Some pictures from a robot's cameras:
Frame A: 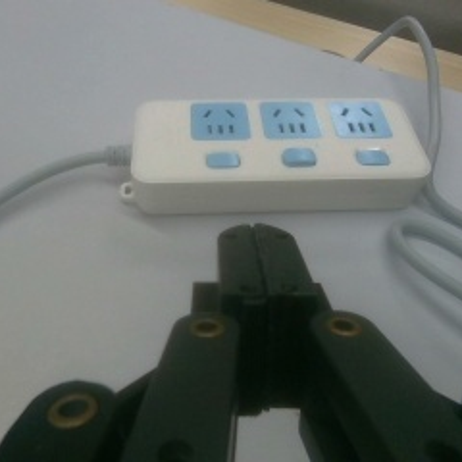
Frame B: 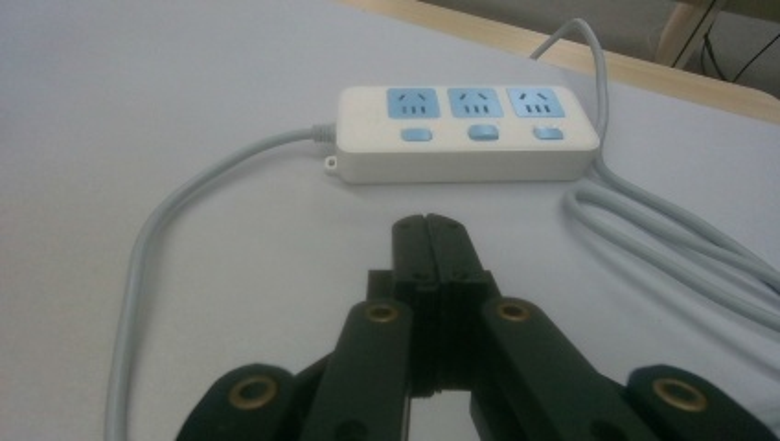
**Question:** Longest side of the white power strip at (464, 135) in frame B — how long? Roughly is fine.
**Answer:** 165mm

